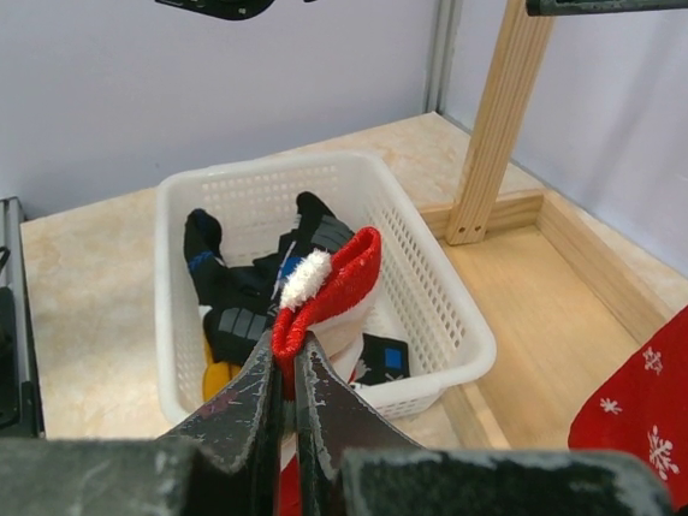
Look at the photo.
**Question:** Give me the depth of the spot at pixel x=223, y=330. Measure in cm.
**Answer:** approximately 45.9 cm

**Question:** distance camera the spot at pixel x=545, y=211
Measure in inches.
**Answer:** approximately 26.6 in

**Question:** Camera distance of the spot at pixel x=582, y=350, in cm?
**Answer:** approximately 54.3 cm

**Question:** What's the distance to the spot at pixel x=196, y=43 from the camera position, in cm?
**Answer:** approximately 73.3 cm

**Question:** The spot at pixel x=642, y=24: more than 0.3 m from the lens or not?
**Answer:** yes

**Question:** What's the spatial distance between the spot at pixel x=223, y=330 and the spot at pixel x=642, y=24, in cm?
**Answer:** approximately 59.0 cm

